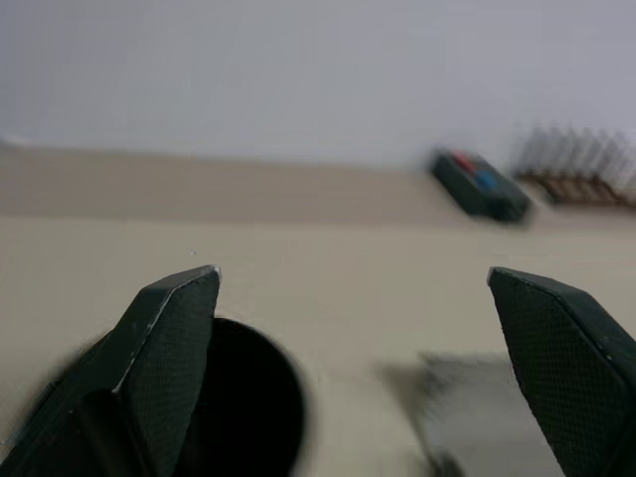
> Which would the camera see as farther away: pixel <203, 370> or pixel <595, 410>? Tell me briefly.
I think pixel <203, 370>.
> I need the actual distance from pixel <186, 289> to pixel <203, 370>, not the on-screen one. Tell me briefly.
About 0.9 in apart.
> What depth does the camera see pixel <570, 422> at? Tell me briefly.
Its depth is about 2.7 in.
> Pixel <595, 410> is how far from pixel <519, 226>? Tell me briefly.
Approximately 20.6 in.
